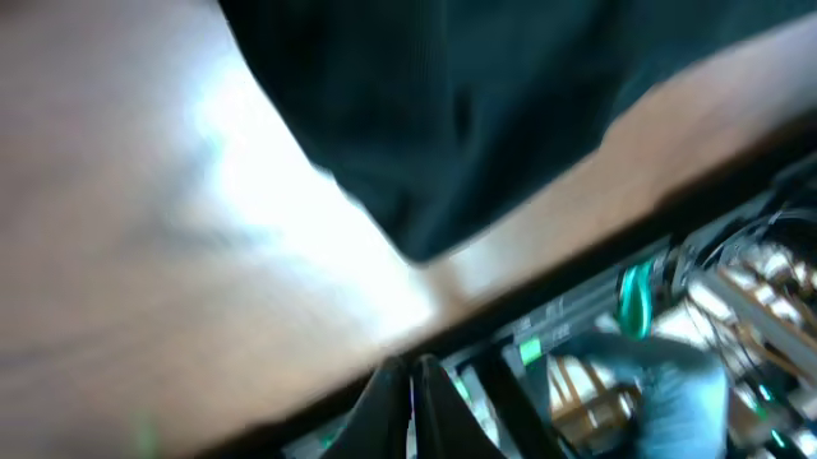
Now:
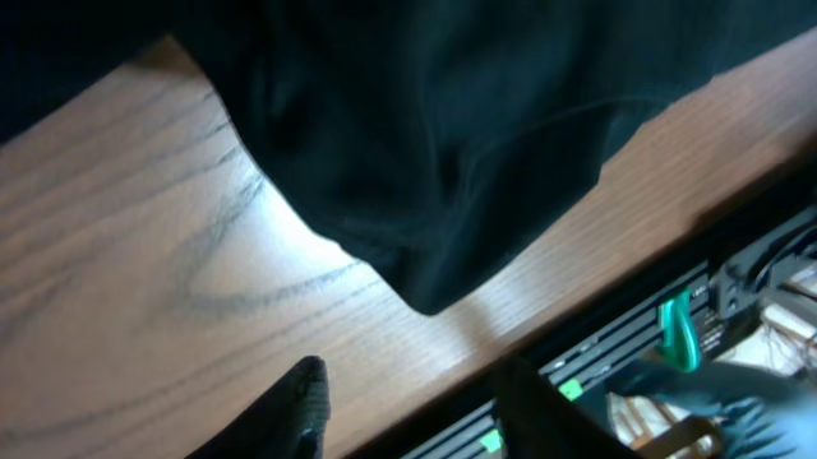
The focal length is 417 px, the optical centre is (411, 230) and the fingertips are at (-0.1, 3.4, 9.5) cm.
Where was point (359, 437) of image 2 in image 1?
[324, 383]
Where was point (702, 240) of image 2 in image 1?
[671, 213]
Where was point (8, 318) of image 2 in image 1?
out of view
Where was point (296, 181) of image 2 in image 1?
[303, 107]
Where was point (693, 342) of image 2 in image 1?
[647, 311]
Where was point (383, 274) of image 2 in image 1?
[376, 220]
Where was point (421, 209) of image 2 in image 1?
[432, 148]
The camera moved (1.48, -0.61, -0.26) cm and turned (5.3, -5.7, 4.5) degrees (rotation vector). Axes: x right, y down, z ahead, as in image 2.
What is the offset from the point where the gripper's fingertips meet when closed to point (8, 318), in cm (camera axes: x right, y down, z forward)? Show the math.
In image 1: out of view, so can't triangulate
Depth ≈ 15.8 cm
Right of the camera ≈ -15.5 cm
Down from the camera ≈ 3.4 cm
Offset = (right, down, depth) − fingertips = (-15.5, 3.4, 15.8) − (-0.1, 3.4, 9.5) = (-15.4, 0.0, 6.3) cm
If I closed now, would that point be between the fingertips? no
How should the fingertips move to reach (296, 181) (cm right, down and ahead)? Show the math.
In image 1: (303, 107)
Lens distortion: small
Without the rotation = (303, 107) rotated by (-5.3, 5.7, -4.5) degrees = (341, 157)
Parallax in x = 341 − 296 = 45 px
Pixels from centre = 341 − 411 = -70 px
Depth = (focal length × move right − pixels from centre × move ahead) / parallax = (417 × 1.48 − (-70) × (-0.26)) / 45 = (617.16 − 18.2) / 45 = 598.96 / 45 = 13.3 cm
Right of the camera = (x − centre x) × depth / focal length = (296 − 411) × 13.3 / 417 = -3.7 cm
Down from the camera = (y − centre y) × depth / focal length = (181 − 230) × 13.3 / 417 = -1.6 cm
Offset = (right, down, depth) − fingertips = (-3.7, -1.6, 13.3) − (-0.1, 3.4, 9.5) = (-3.6, -5.0, 3.8) cm
If I closed now, would that point be between the fingertips? no
